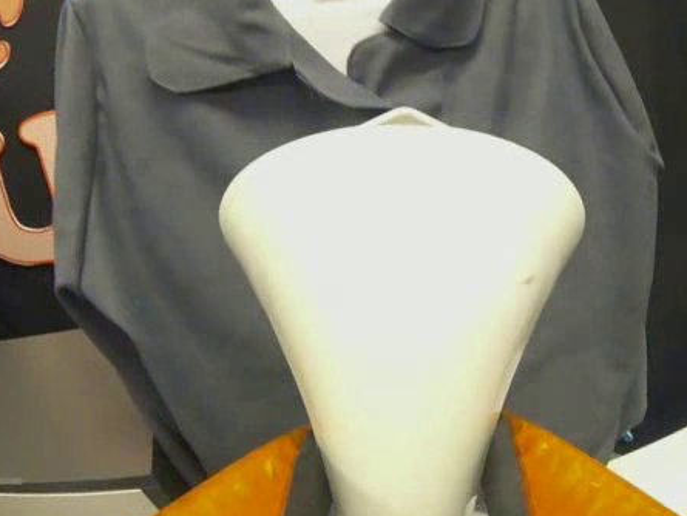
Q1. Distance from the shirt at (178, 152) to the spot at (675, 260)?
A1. 1238 millimetres

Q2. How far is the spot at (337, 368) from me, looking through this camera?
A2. 127 millimetres

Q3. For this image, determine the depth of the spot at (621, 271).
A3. 368 millimetres

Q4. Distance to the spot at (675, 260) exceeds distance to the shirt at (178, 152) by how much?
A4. 786 millimetres

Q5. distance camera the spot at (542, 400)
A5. 407 millimetres

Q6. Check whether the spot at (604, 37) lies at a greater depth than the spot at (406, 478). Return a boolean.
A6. True

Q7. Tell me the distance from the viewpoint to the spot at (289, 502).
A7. 99 millimetres

